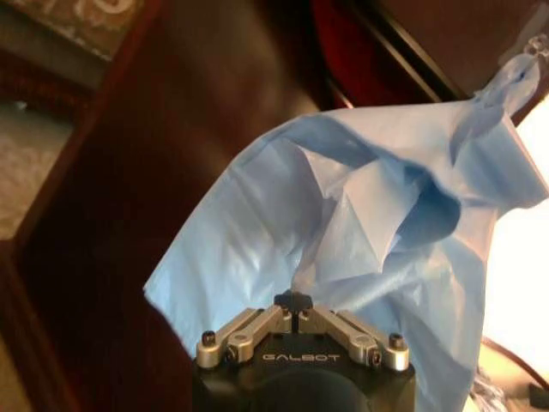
Question: How far is point (138,118) away from point (168,39)?
A: 10 cm
B: 4 cm
C: 6 cm
D: 17 cm
Answer: A

Question: From where the camera sits, does point (138,118) lie nearer than point (424,135)?
A: Yes
B: No
Answer: B

Question: Report the depth value at point (466,343).
A: 22 cm
B: 7 cm
C: 15 cm
D: 10 cm
Answer: A

